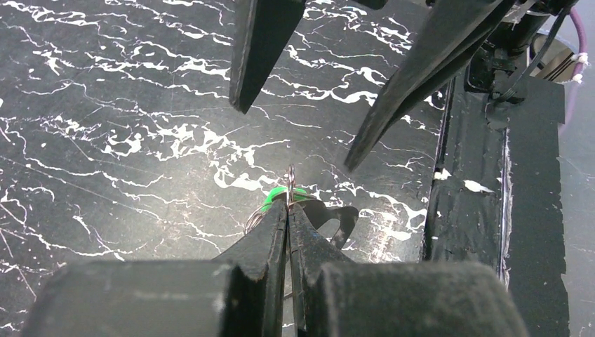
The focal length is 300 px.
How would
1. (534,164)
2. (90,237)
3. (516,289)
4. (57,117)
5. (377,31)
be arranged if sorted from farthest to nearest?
(377,31) > (57,117) > (534,164) > (90,237) > (516,289)

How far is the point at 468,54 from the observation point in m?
0.133

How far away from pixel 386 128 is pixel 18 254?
0.345 metres

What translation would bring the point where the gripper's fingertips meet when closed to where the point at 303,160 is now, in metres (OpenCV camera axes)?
(0.015, -0.029, 0.176)

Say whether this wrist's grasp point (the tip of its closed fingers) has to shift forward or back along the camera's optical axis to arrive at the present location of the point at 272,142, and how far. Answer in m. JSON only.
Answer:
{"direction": "forward", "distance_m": 0.186}

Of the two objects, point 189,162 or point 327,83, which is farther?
point 327,83

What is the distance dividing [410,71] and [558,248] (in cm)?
29.5

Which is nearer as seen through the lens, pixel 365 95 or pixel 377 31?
pixel 365 95

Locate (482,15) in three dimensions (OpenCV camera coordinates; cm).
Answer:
(5.7, -4.7, 9.0)

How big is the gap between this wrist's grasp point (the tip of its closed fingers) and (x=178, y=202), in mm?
190

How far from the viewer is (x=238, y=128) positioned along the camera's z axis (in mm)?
344

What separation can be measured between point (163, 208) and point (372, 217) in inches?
8.11

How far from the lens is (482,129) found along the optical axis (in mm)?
347

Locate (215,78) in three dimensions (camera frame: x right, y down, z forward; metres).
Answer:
(-0.095, -0.116, 0.378)

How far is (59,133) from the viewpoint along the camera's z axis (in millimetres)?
340

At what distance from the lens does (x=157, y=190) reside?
308mm

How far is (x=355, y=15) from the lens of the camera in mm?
433

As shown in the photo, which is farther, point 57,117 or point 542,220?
point 57,117

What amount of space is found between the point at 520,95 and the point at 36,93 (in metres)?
0.586

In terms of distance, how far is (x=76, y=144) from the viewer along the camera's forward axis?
0.333 m

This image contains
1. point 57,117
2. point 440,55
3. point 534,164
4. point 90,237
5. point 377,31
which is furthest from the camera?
point 377,31

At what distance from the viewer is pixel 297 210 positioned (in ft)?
0.411

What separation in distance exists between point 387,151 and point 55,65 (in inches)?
16.91

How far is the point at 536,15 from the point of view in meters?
0.342

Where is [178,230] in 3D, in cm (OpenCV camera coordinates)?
(-10.9, 5.7, 28.9)

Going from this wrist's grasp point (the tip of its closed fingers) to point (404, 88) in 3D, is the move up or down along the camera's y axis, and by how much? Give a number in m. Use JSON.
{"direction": "up", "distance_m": 0.047}

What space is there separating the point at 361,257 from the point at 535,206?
0.610 feet
